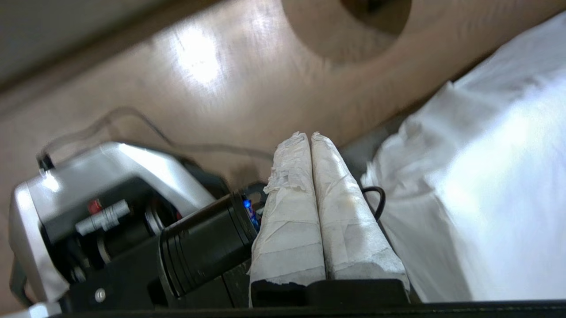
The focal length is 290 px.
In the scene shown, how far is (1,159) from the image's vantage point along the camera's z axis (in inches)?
33.95

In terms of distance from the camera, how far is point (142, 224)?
0.71 metres

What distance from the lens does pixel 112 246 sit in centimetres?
69.5

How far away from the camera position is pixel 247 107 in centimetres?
100.7

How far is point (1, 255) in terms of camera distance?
0.91 meters
